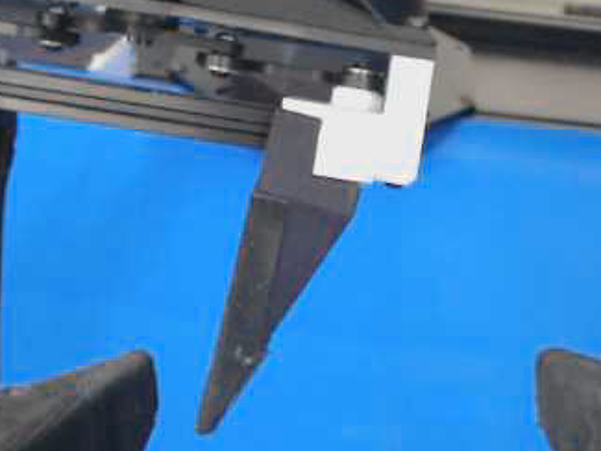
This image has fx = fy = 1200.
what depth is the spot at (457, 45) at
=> 32.6 in
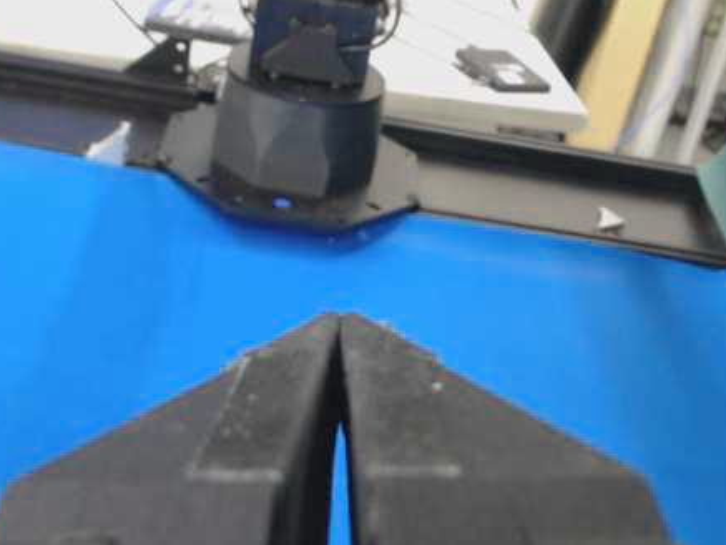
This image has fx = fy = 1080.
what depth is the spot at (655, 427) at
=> 25.8 in
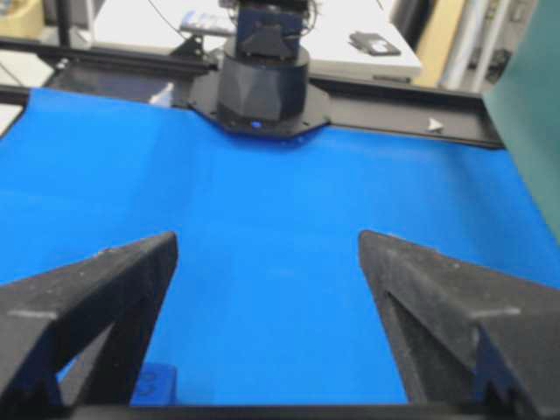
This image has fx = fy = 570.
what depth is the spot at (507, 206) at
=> 27.4 in
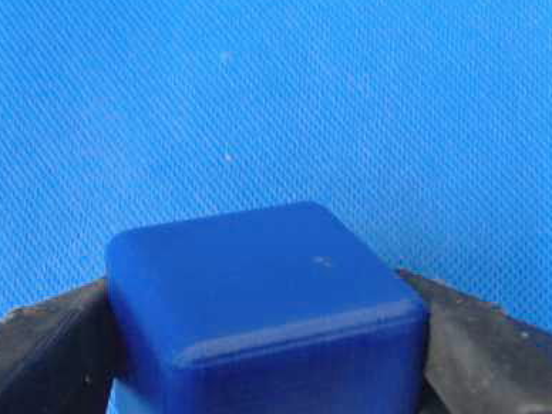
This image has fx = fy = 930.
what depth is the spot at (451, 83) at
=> 7.8 in
